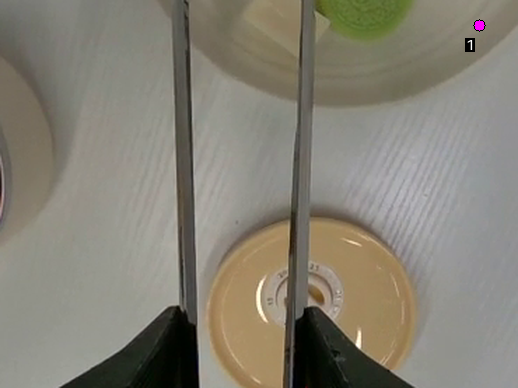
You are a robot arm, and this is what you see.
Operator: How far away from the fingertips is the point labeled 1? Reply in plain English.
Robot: 19.0 cm from the fingertips.
